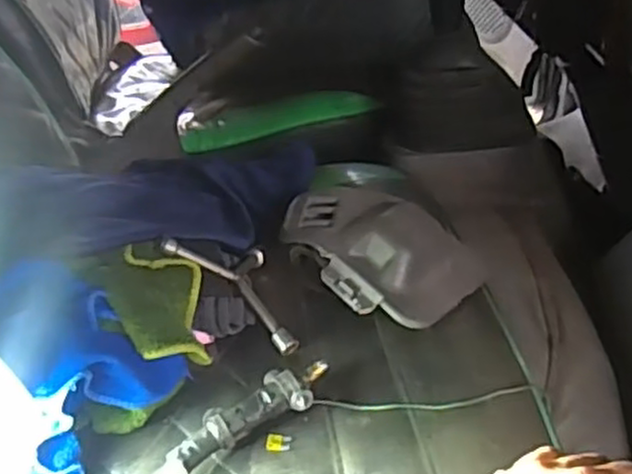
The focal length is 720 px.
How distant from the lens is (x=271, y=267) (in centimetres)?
65.4

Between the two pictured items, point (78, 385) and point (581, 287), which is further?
point (581, 287)

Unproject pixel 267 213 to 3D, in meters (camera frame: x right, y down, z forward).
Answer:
(-0.048, -0.023, 0.706)

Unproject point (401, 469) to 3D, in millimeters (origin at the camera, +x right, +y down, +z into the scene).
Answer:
(55, 151, 468)

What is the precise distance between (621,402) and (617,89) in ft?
2.034

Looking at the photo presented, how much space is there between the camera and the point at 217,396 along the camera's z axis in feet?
1.777

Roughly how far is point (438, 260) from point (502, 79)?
323mm

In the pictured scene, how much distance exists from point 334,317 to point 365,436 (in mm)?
122

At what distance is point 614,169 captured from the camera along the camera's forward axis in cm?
124.1

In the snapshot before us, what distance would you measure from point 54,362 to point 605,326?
0.582m

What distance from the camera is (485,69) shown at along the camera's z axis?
2.692ft

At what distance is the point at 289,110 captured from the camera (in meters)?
0.997

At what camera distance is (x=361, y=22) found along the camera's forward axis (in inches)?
41.70

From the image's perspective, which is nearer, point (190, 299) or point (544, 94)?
point (190, 299)

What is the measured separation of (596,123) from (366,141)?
514mm

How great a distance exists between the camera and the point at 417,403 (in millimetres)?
510

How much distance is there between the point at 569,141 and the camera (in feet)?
5.347

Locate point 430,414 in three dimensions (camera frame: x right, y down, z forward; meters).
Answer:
(0.079, 0.123, 0.501)

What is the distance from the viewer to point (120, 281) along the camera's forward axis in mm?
531

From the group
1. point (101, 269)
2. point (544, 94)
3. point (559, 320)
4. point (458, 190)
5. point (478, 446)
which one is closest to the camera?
point (478, 446)

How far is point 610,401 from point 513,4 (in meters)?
0.591

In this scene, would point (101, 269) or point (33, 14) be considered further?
point (33, 14)

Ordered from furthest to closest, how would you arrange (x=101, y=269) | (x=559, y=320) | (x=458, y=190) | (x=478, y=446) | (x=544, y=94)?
(x=544, y=94) > (x=458, y=190) > (x=559, y=320) > (x=101, y=269) > (x=478, y=446)
